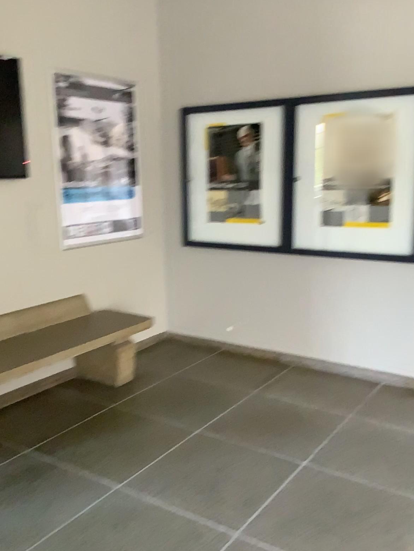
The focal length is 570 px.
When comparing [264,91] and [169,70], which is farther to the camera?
[169,70]

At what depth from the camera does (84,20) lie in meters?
3.97

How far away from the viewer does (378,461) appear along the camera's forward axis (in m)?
2.92

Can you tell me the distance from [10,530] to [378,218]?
294 centimetres

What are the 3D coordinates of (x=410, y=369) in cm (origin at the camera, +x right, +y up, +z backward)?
(141, -65, -393)

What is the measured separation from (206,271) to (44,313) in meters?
1.50

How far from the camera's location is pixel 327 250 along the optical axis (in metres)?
4.16

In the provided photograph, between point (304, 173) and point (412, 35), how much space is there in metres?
1.11

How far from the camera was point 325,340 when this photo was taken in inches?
169

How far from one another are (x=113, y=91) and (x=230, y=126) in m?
0.92

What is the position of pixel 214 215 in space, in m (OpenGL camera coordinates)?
(0.06, 0.49, -4.69)

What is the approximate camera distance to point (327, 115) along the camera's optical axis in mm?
3988

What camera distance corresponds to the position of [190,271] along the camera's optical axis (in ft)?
16.1

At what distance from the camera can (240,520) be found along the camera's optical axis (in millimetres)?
2450

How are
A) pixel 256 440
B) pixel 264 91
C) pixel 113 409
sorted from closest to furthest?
pixel 256 440
pixel 113 409
pixel 264 91

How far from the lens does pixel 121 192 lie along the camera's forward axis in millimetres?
4472

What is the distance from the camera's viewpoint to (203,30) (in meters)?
4.45

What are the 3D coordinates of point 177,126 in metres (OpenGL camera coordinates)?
(-0.25, 1.25, -4.73)

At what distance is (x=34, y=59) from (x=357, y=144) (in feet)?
7.27

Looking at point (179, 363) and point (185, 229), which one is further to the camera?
point (185, 229)

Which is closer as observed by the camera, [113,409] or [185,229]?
[113,409]

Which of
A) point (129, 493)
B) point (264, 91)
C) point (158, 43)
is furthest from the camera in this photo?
point (158, 43)

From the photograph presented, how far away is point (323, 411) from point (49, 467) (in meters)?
1.66
